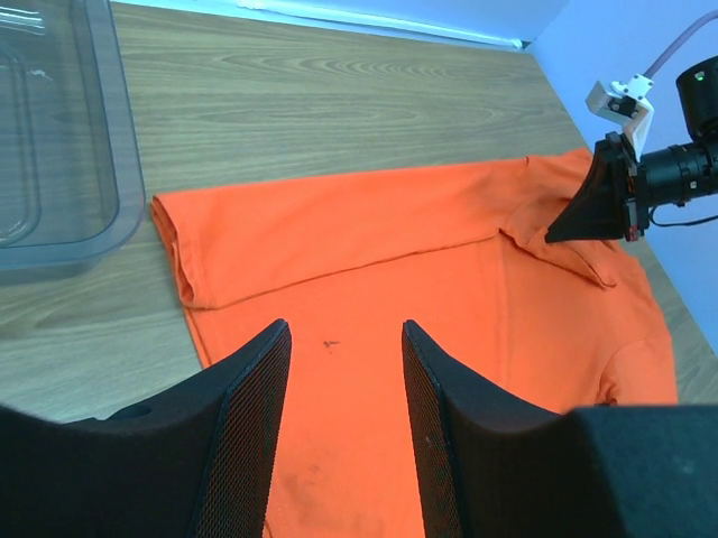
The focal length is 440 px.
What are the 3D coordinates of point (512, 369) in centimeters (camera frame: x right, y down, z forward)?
(15.6, 9.8, 45.5)

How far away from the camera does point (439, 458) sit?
0.08m

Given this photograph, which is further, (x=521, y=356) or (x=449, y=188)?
(x=449, y=188)

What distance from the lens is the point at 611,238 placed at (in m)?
0.49

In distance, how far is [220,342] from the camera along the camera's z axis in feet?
1.09

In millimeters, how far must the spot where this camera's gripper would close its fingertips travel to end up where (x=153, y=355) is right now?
219

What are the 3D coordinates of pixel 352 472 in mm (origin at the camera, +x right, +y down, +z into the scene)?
(-7, 153, 339)

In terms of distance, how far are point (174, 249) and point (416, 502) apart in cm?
27.7

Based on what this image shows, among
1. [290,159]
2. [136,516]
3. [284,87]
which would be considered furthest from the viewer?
[284,87]

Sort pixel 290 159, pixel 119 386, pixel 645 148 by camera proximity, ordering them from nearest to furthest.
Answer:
pixel 119 386 < pixel 290 159 < pixel 645 148

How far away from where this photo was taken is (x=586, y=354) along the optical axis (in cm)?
51.4

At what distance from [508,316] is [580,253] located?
0.584ft

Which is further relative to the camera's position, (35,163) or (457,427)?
(35,163)

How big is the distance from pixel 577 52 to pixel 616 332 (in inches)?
20.38

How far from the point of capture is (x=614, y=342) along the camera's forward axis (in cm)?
54.7

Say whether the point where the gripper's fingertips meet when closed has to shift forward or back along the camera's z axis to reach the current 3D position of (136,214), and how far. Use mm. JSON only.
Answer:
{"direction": "forward", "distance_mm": 104}

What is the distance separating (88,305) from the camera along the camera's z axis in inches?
11.98

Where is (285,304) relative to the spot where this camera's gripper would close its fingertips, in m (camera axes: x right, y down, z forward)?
(-0.059, 0.008, 0.222)

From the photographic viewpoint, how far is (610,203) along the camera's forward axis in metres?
0.47

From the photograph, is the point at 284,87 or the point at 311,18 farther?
the point at 311,18

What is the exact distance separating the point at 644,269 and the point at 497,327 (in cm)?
35.3

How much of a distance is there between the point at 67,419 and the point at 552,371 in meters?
0.45

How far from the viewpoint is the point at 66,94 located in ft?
1.18

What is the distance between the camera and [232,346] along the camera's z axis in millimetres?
336

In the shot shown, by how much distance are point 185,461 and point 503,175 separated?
0.58 metres

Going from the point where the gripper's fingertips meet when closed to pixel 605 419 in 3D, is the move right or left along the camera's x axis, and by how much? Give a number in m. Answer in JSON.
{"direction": "right", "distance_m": 0.024}

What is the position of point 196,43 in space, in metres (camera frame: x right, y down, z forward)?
(-0.170, -0.239, 0.447)
